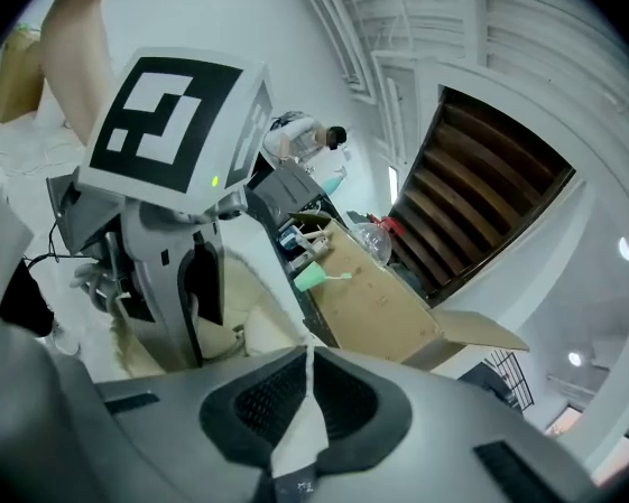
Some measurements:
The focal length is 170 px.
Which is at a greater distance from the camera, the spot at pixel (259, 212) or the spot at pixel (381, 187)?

spot at pixel (381, 187)

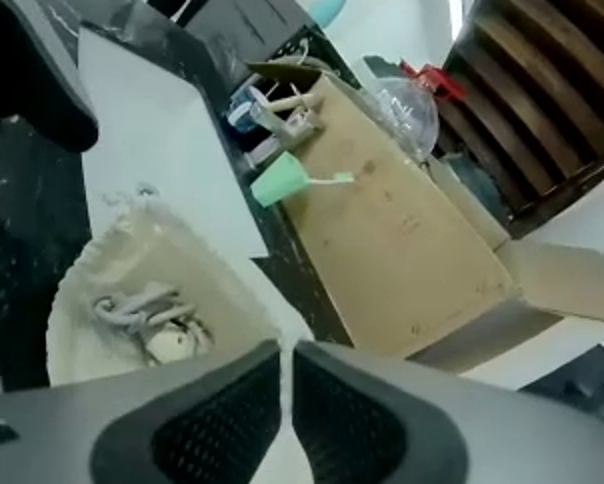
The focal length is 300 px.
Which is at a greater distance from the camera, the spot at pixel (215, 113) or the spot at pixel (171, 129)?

spot at pixel (215, 113)

